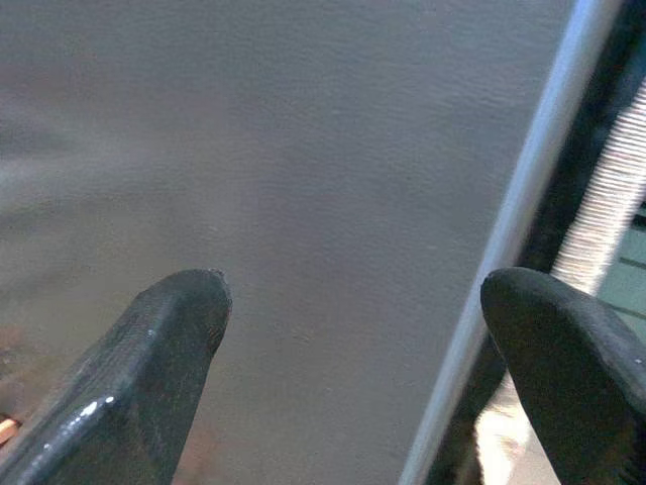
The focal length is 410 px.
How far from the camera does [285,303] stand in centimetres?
19.8

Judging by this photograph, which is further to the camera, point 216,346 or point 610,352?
point 216,346

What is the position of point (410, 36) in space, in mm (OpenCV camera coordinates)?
(29, -71, 141)

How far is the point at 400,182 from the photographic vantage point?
159 mm

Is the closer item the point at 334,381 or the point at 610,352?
the point at 610,352

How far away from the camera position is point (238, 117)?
17.5 cm

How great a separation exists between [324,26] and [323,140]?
0.135ft

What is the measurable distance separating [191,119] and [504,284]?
5.91 inches

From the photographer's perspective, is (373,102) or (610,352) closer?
(610,352)

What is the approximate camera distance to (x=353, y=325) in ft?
0.62

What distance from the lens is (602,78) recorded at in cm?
12.9

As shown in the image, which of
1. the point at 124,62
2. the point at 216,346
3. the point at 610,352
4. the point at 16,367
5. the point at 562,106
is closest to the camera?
the point at 610,352

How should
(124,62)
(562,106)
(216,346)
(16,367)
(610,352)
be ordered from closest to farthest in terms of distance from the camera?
(610,352), (216,346), (562,106), (124,62), (16,367)

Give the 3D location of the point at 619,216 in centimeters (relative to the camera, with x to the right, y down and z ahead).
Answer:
(10.1, -0.9, 13.9)

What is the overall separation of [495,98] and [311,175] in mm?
75

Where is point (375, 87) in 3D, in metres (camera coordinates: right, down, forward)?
(0.018, -0.057, 0.150)

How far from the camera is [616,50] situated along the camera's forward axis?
0.12 metres

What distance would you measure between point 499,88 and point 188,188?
14.1 centimetres

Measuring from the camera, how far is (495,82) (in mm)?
137

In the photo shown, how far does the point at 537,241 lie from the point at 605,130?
0.04 meters

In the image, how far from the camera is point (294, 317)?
0.654ft

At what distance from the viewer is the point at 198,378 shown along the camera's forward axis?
7.9 centimetres

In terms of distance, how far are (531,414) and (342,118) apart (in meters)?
0.12
